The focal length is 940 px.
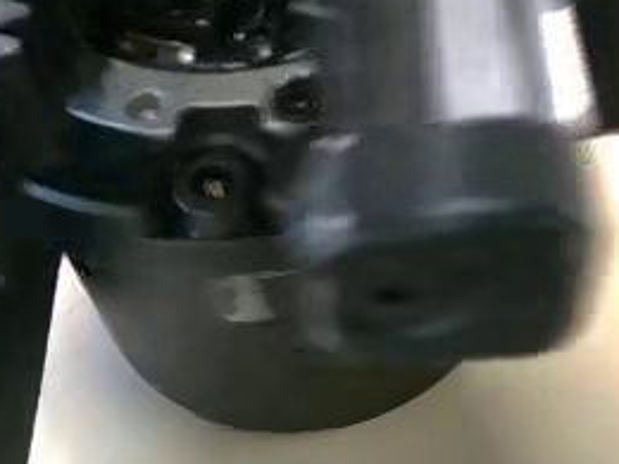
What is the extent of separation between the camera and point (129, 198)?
0.197ft

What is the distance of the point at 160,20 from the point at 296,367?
0.032m

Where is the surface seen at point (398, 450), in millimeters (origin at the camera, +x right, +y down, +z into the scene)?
(9, 22, 96)

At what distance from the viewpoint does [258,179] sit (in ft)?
0.195

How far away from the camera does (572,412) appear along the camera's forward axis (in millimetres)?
95

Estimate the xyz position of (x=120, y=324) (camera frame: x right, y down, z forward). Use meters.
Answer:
(-0.017, 0.008, 0.083)

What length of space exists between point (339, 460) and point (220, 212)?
0.144 ft

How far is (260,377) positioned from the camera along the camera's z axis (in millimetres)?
84

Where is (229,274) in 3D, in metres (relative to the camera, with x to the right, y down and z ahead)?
(-0.006, 0.003, 0.064)

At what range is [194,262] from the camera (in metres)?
0.063

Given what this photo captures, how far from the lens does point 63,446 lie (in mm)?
97

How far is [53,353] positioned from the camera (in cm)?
10.4

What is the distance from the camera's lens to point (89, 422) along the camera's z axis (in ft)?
0.324

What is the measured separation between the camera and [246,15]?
6.4cm
